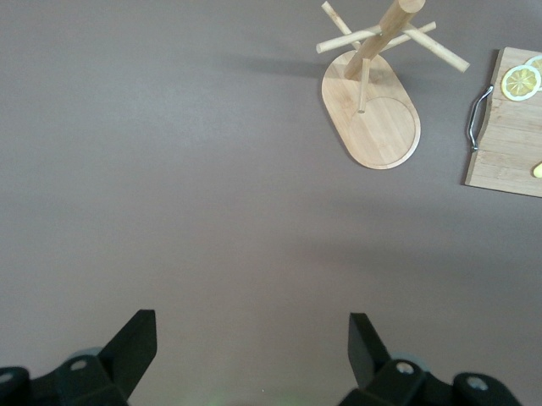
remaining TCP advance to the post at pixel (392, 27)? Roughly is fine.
Around 19 cm to go.
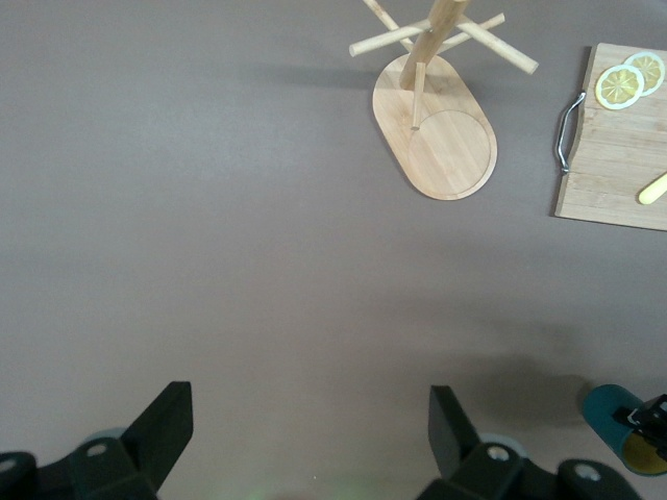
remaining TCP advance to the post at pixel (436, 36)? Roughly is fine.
Around 22 cm to go.
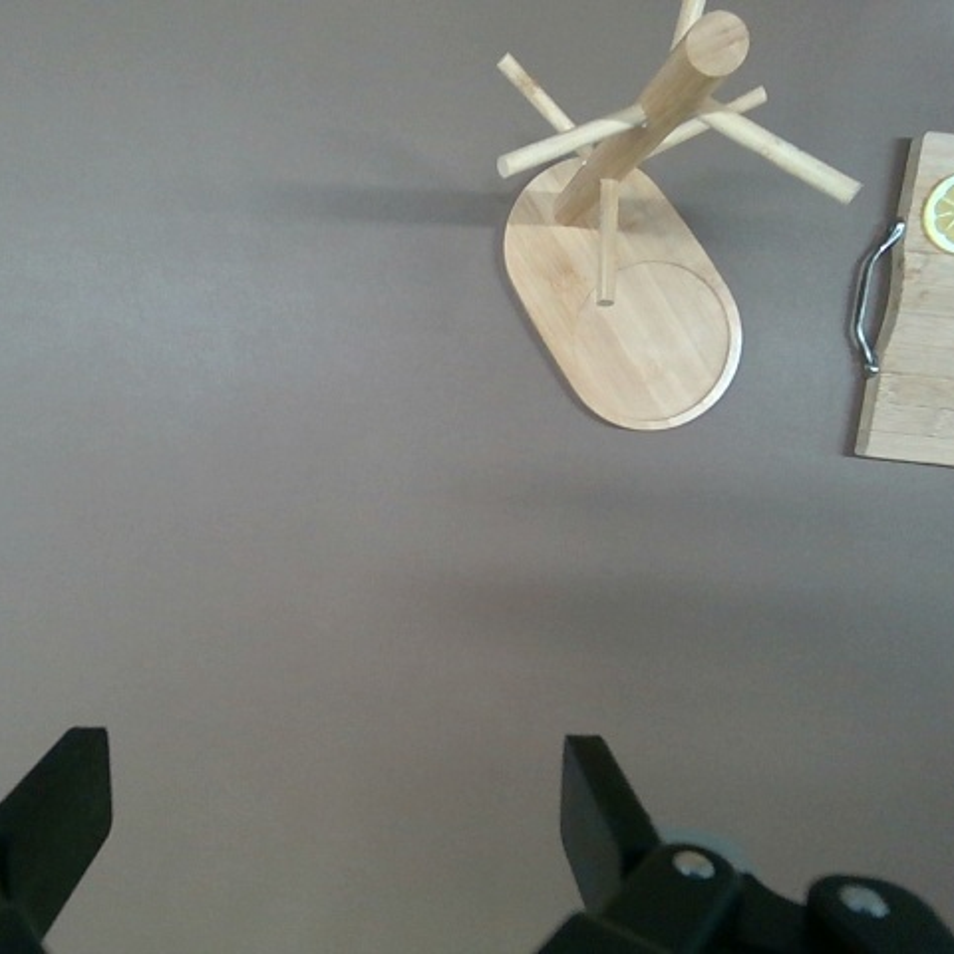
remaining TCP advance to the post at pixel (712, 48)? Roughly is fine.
Around 15 cm to go.
